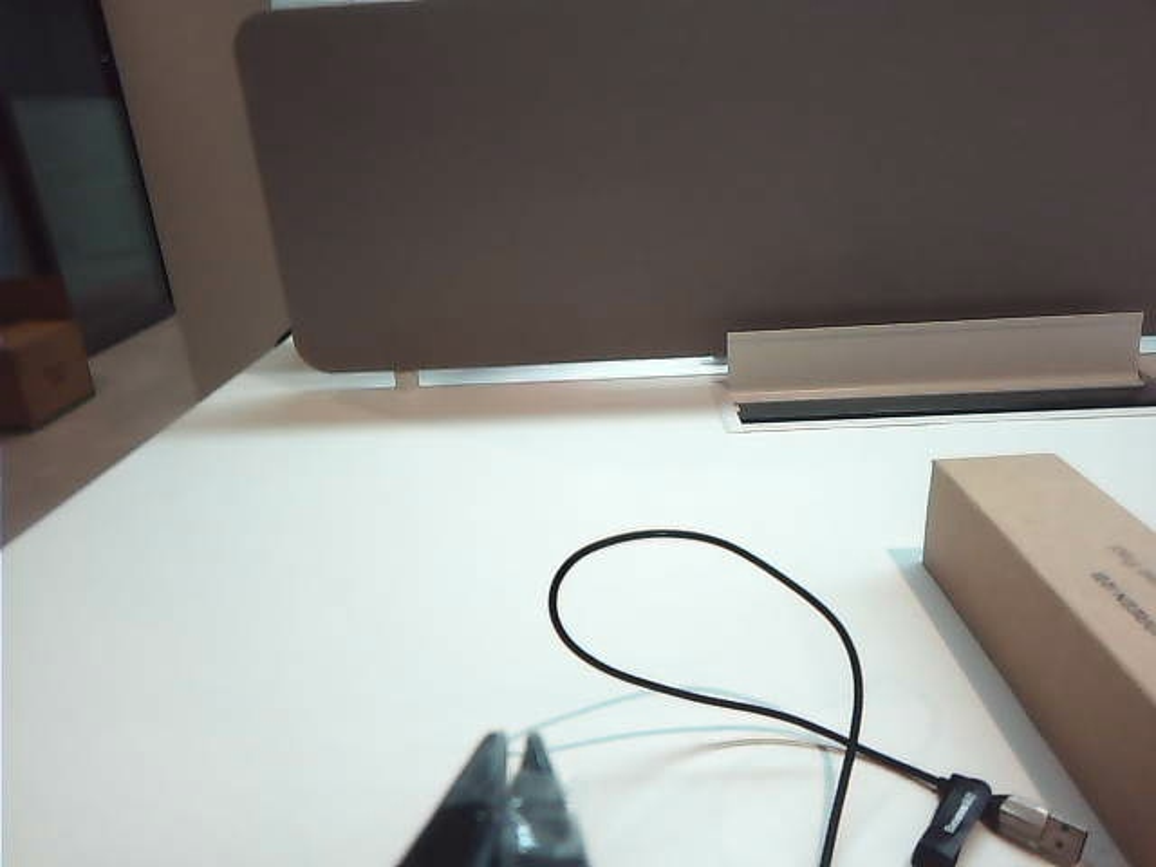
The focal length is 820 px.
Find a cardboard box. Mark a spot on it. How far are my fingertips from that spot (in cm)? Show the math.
Where the fingertips would meet: pixel (513, 764), depth ≈ 9.5 cm
Cardboard box: pixel (46, 378), depth ≈ 314.6 cm
Ahead = object depth − fingertip depth = 314.6 − 9.5 = 305.1 cm
Right of the fingertips ≈ -208.1 cm
Down from the fingertips ≈ -25.7 cm
Distance = √(ahead² + right² + down²) = √(305.1² + (-208.1)² + (-25.7)²) = 370.2 cm
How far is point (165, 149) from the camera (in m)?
2.846
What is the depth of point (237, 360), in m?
3.170
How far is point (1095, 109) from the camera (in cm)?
69.6
